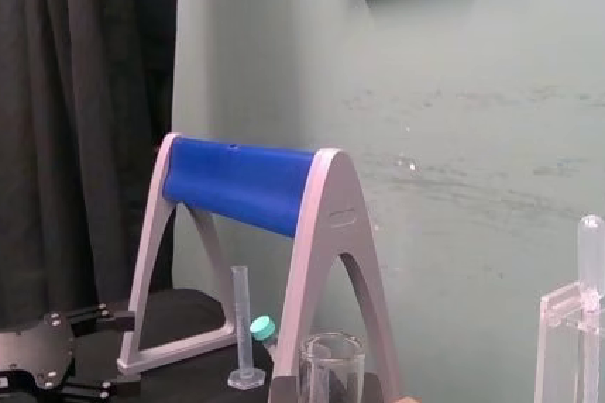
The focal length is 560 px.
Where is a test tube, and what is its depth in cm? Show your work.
Pixel: (247, 378)
Opposite edges: (246, 271), (246, 389)
Size in the image = 389 - 271 = 118 px
True size: about 13.1 cm
Distance from the camera = focal length * true size / size in the image = 560 * 13.1 / 118 = 62.2 cm
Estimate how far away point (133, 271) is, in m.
1.00
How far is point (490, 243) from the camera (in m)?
0.76
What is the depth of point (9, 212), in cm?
114.8
